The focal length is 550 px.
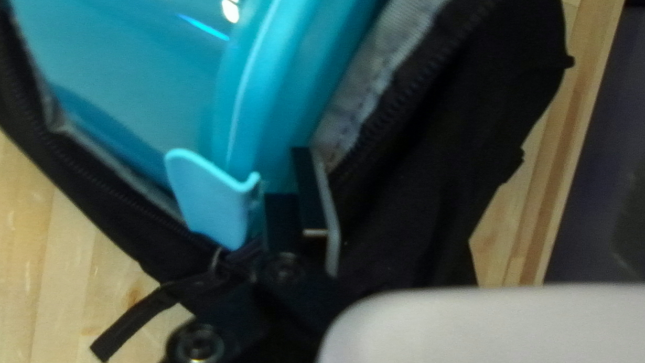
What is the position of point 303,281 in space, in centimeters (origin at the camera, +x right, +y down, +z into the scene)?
(-0.4, 1.8, 10.3)

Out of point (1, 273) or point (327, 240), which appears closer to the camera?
point (327, 240)

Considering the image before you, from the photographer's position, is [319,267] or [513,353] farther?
[319,267]

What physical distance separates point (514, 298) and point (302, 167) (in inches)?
2.40

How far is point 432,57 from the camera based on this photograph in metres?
0.150

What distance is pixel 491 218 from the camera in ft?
1.825

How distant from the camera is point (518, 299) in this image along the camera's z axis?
84mm

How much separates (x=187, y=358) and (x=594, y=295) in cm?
6.3

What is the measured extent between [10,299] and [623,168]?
2.333ft

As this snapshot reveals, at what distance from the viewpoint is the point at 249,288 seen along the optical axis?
10.7 centimetres

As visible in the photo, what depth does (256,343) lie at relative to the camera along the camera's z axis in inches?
3.82

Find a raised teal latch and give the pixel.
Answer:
(209, 193)

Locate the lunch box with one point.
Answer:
[144, 27]

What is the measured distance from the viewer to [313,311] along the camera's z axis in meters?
0.097

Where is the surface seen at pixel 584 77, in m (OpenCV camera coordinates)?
(0.258, -0.104, 0.586)

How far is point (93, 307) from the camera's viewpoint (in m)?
0.340

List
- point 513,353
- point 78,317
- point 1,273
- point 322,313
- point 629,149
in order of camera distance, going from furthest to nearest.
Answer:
point 629,149, point 78,317, point 1,273, point 322,313, point 513,353

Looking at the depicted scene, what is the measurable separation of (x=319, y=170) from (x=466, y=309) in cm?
5.8

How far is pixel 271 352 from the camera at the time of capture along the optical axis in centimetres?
10.3
